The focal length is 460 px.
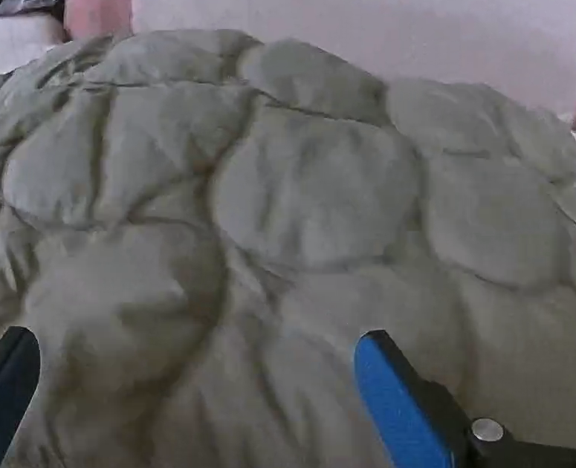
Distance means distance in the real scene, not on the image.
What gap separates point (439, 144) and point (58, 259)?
20.6 cm

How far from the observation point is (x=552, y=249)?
211 millimetres

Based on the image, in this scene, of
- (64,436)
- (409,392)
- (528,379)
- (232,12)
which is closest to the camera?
(409,392)

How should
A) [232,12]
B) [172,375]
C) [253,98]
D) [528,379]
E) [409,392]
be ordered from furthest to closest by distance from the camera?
[232,12]
[253,98]
[528,379]
[172,375]
[409,392]

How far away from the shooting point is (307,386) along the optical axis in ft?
0.475

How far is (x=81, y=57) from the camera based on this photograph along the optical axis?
10.05 inches

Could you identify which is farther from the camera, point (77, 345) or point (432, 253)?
point (432, 253)

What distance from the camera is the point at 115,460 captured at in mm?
116

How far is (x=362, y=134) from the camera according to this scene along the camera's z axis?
0.767ft

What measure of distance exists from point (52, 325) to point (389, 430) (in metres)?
0.104

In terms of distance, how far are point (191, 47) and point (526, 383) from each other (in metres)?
0.250

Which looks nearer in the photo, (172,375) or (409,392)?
(409,392)

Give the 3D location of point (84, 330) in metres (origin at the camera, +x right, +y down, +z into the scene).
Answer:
(-0.062, 0.031, 0.131)

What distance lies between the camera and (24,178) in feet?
0.557

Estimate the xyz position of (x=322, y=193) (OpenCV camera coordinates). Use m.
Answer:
(0.015, -0.017, 0.196)

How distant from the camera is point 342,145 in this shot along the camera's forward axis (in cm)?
21.9

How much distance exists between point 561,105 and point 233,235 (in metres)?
0.605

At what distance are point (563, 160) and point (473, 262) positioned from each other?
0.546 ft

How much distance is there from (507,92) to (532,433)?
1.718ft

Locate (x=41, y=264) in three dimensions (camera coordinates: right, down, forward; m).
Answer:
(-0.086, 0.012, 0.146)

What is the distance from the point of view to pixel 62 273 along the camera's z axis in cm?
14.4

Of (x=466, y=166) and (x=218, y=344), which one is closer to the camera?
(x=218, y=344)

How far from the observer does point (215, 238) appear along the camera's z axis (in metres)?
0.177
